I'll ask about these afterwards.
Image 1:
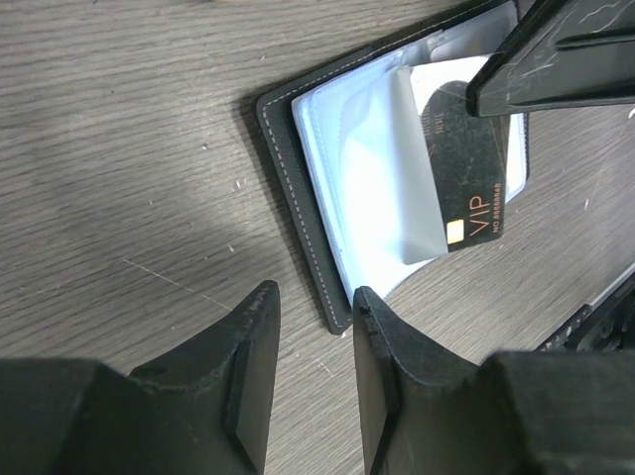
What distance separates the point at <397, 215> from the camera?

I'd say 7 in.

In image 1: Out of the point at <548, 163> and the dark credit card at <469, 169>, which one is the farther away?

It's the point at <548, 163>.

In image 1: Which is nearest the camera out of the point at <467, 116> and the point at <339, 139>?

Should be the point at <339, 139>.

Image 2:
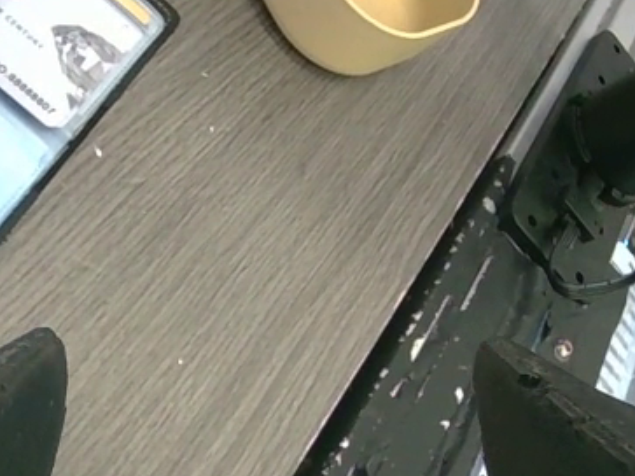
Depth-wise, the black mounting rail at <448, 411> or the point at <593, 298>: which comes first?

That would be the black mounting rail at <448, 411>.

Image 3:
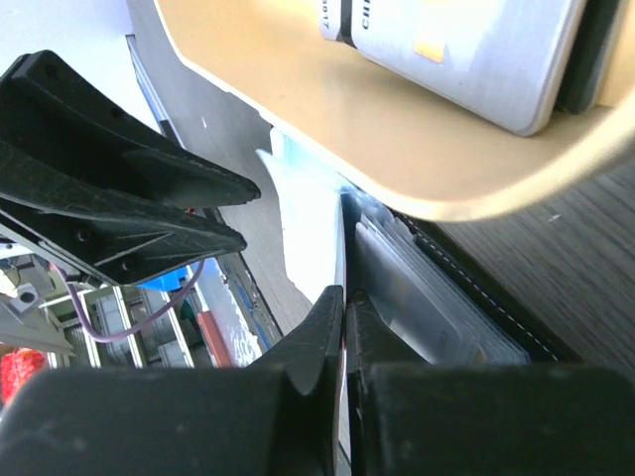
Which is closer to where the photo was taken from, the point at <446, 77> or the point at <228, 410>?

Looks like the point at <228, 410>.

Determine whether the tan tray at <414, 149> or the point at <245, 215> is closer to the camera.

Going with the tan tray at <414, 149>.

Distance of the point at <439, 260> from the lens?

About 5 in from the camera.

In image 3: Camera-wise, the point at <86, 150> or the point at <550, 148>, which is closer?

I'd say the point at <550, 148>.

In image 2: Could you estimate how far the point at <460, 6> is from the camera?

Somewhere near 14 in.

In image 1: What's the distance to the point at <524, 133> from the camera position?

Somewhere near 9 in.

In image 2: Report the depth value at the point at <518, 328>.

Roughly 14 in from the viewpoint.

